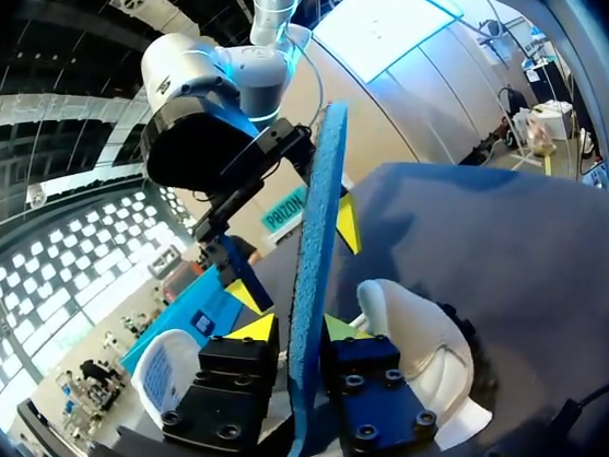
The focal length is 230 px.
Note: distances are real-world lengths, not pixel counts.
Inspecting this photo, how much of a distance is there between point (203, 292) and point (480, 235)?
57.7cm

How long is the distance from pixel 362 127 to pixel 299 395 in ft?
6.784

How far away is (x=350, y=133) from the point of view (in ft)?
6.187

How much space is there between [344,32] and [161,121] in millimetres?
1896

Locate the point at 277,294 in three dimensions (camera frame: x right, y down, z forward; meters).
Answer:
(-0.064, 0.155, 0.524)

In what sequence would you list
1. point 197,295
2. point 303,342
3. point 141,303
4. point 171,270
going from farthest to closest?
point 141,303
point 171,270
point 197,295
point 303,342

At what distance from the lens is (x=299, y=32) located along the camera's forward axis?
472 mm

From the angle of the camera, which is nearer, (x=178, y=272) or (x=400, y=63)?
(x=400, y=63)

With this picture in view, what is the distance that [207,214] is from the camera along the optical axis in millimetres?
192

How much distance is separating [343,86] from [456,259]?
6.457 feet

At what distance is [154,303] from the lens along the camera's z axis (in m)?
5.026

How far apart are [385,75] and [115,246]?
693.6 cm

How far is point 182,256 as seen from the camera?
11.267ft

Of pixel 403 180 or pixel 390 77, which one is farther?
pixel 390 77

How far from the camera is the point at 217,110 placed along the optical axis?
0.137m

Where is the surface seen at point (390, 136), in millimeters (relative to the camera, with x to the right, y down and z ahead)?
(765, -813, 1827)

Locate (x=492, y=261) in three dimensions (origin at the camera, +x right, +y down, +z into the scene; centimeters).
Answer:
(18.7, 3.3, 17.2)

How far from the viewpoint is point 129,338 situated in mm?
4247

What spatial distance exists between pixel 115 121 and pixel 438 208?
612.1 centimetres

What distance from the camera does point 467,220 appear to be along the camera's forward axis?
25.2 centimetres

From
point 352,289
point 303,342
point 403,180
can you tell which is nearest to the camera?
point 303,342

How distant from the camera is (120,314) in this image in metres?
4.305

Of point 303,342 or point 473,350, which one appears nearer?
point 303,342
